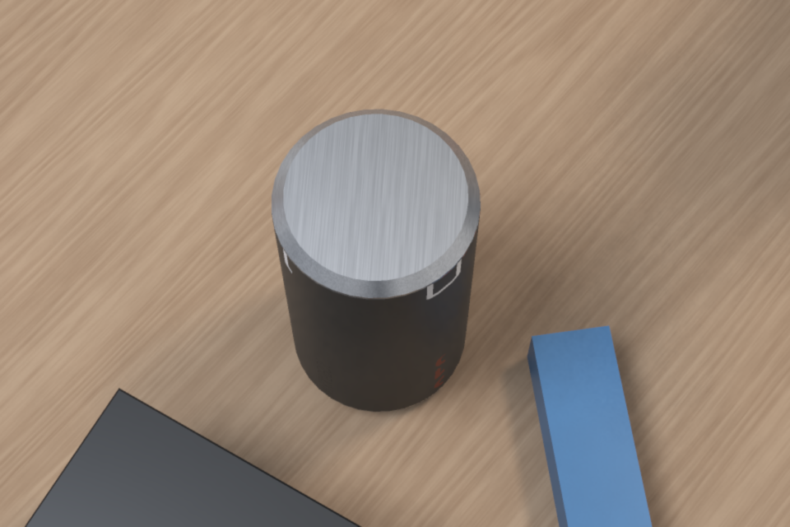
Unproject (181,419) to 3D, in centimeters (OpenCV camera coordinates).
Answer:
(-8.0, 5.9, 57.8)

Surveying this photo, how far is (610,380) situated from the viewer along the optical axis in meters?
0.561

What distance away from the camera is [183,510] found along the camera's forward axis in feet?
1.600

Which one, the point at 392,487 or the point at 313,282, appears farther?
the point at 392,487

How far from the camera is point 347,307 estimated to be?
481mm

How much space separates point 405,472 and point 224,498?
3.92 inches

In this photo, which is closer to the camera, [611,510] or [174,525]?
[174,525]

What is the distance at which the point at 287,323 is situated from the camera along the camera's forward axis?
59.4 cm

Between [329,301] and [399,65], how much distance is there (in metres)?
0.185

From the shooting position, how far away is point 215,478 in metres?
0.492

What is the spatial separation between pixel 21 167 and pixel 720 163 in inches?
11.13

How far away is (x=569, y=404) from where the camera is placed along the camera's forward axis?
55.7 centimetres

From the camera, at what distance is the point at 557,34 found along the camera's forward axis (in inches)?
25.39

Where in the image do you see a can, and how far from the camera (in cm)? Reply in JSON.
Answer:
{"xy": [377, 255], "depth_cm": 47.2}

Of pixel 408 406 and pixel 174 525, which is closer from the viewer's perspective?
pixel 174 525

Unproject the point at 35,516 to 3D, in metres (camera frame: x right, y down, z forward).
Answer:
(-0.114, 0.080, 0.487)

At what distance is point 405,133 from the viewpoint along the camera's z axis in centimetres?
48.8

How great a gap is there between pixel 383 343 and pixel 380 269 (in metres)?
0.045
